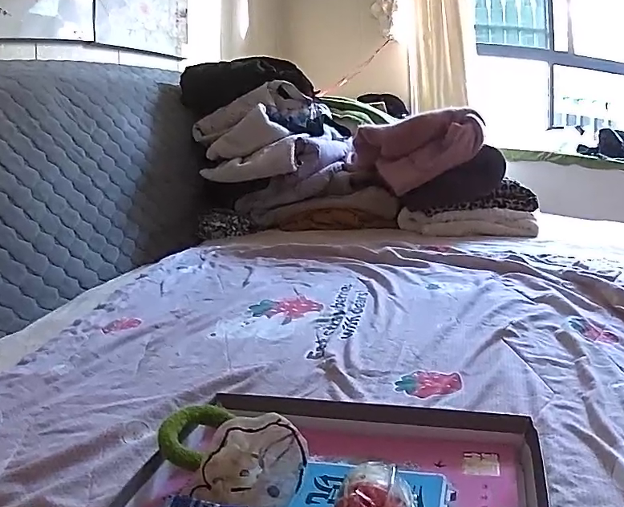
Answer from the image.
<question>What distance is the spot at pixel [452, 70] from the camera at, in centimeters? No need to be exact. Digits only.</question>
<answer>252</answer>
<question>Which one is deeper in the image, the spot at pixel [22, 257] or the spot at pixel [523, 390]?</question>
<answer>spot at pixel [22, 257]</answer>
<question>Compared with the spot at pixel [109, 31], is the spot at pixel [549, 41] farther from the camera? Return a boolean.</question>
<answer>true</answer>
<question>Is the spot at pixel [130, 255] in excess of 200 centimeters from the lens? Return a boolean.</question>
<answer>false</answer>
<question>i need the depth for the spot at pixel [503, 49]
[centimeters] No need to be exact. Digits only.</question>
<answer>317</answer>
